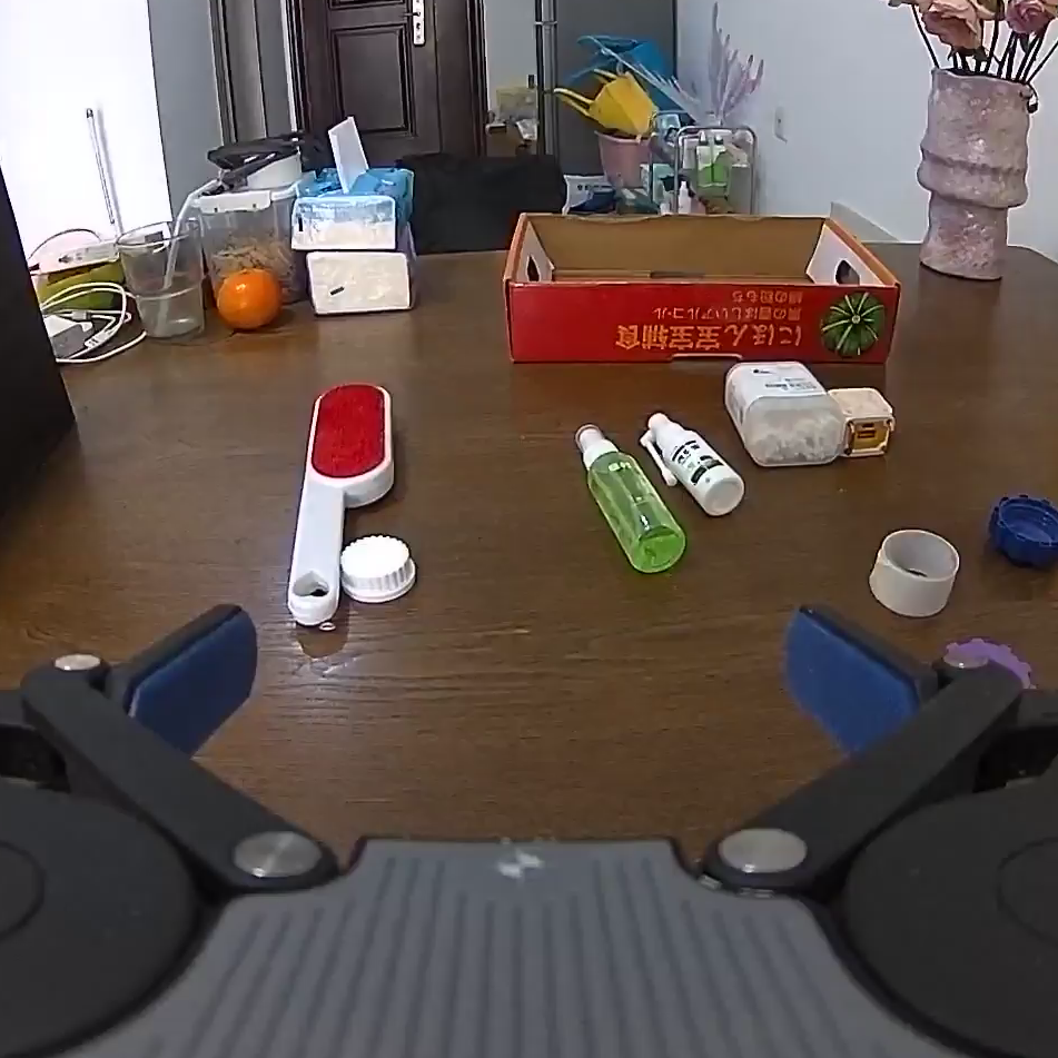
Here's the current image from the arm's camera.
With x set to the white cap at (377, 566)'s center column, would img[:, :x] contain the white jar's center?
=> No
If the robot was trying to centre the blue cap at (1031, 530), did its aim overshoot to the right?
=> No
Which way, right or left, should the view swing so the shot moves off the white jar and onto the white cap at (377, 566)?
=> Left
